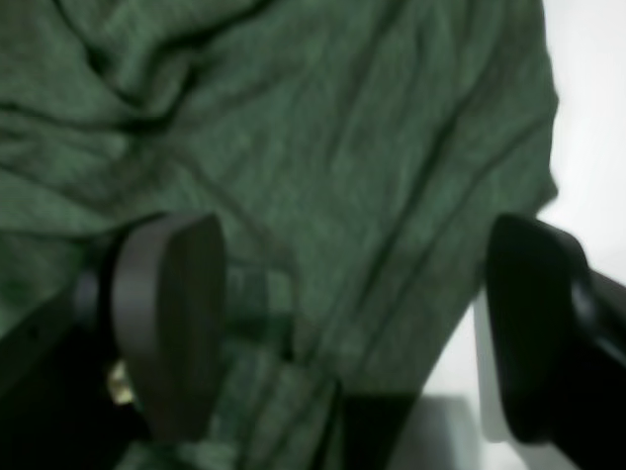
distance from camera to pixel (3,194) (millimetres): 158
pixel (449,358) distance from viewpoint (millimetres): 144
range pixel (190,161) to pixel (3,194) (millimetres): 50
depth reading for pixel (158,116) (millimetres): 157
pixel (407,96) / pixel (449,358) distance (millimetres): 71
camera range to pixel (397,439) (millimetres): 151
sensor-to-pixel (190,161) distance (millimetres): 156
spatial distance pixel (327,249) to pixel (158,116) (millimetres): 59
